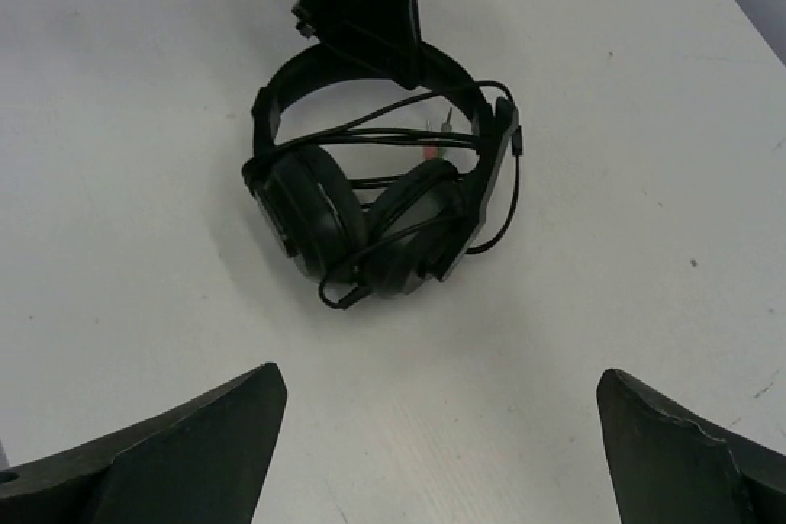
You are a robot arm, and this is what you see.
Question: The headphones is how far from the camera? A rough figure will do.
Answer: The camera is 329 millimeters from the headphones.

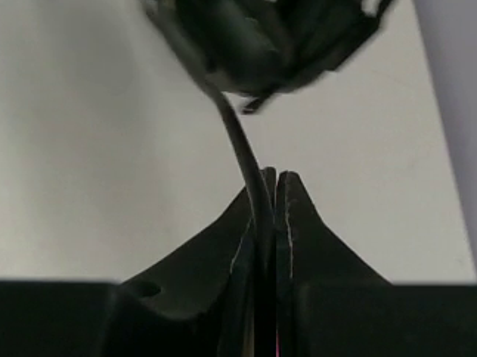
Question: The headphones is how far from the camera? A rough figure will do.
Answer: The camera is 327 millimeters from the headphones.

